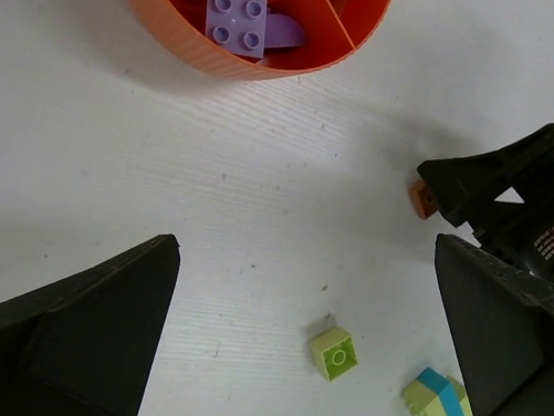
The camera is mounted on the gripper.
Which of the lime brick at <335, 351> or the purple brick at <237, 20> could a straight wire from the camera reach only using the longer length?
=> The lime brick.
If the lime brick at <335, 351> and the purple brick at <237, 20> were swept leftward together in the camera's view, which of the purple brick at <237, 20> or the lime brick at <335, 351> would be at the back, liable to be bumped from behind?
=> The lime brick.
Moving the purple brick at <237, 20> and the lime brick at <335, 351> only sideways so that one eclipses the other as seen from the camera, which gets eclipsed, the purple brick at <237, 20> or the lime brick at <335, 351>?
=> The lime brick.
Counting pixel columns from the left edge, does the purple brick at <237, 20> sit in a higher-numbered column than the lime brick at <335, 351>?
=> No.
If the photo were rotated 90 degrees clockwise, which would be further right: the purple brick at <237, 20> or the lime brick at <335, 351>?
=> The purple brick.
